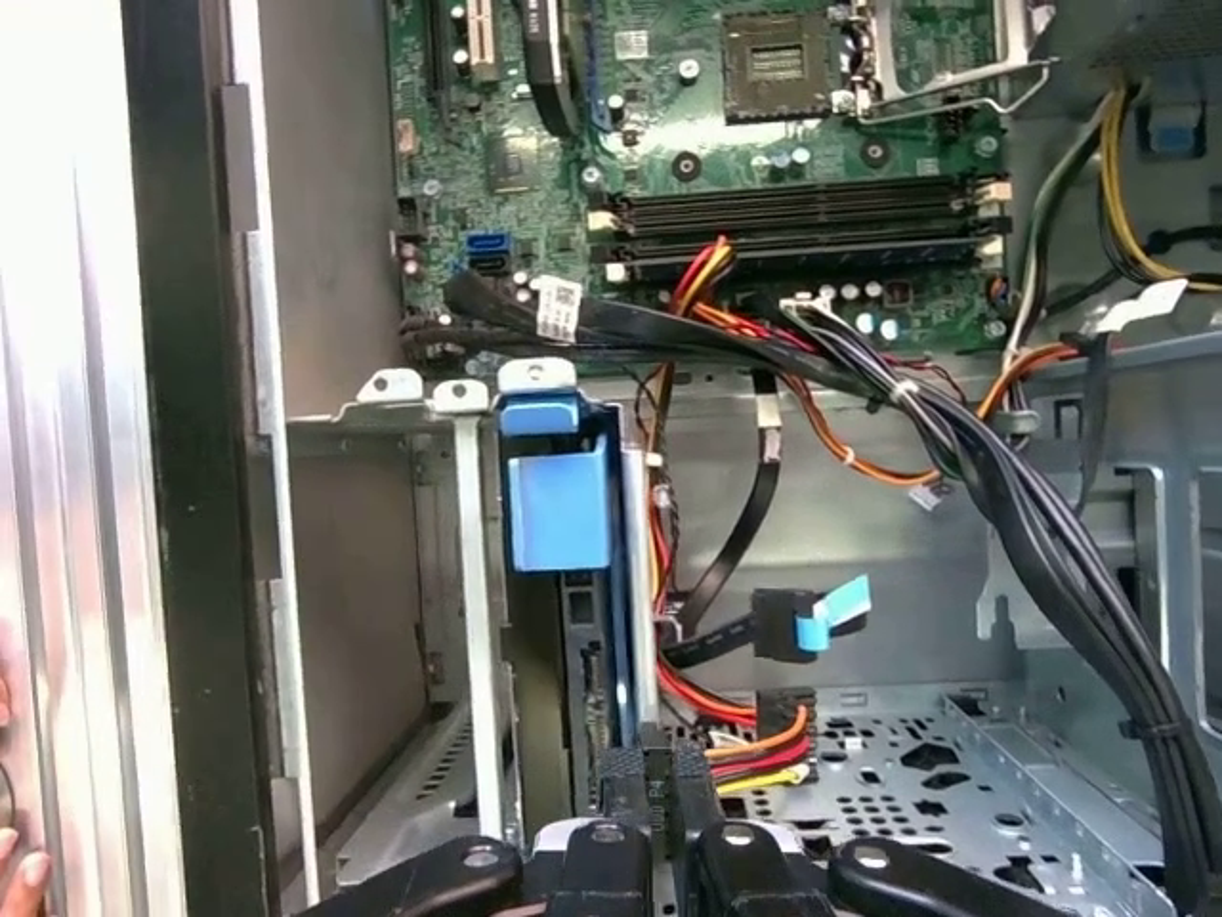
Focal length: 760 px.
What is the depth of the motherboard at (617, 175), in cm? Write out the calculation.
Actual span ≈ 24.0 cm
Edges: (398, 175), (1003, 175)
Span in pixels = 1003 - 398 = 605 px
Depth = focal length * actual span / span in pixels = 760 * 24.0 / 605 = 30.1 cm
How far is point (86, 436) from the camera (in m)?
0.34
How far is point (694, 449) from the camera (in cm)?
32.4
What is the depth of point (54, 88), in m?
0.34
